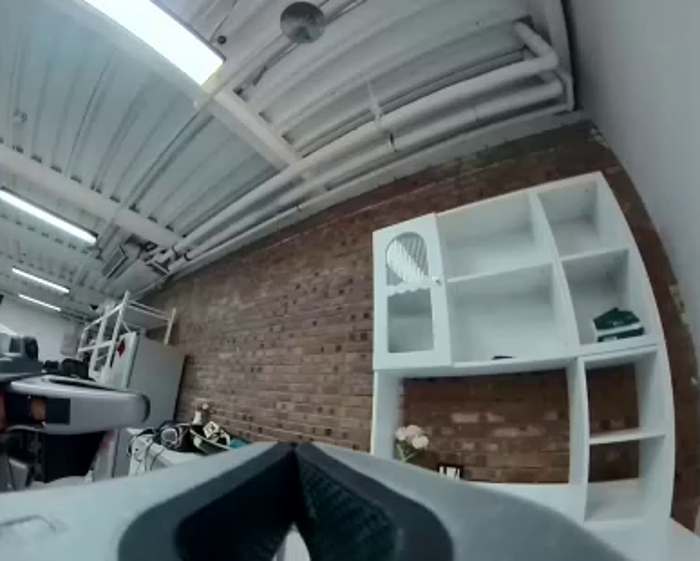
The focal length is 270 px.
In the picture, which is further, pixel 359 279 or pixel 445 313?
pixel 359 279

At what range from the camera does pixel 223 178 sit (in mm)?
2422

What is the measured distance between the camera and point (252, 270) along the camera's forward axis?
2.474 metres

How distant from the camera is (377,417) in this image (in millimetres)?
1036

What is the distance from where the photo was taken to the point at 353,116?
1935 mm

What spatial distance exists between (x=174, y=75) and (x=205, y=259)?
7.065ft

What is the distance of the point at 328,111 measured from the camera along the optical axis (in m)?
1.918

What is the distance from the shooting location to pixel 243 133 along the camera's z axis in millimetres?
1764

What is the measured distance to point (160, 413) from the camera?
2021mm

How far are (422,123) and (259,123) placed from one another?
115.5 centimetres

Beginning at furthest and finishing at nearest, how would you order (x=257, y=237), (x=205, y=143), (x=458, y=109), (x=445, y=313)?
(x=257, y=237) → (x=205, y=143) → (x=458, y=109) → (x=445, y=313)

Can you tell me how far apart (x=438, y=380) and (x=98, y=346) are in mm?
3795

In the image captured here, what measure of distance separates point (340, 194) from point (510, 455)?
194.9 cm

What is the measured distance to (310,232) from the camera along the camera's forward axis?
2.250m

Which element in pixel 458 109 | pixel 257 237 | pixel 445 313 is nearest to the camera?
pixel 445 313

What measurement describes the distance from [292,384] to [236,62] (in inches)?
85.36

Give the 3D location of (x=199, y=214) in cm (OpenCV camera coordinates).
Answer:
(-172.8, -81.1, 287.0)

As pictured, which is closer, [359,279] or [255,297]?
[359,279]

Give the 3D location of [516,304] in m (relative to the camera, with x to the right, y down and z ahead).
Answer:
(0.748, 0.098, 1.174)

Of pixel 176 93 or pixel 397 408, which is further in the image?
pixel 176 93

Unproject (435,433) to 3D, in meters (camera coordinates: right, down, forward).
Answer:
(0.419, 0.700, 1.173)

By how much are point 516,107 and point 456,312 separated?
3.955 feet

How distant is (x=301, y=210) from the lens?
2246 millimetres
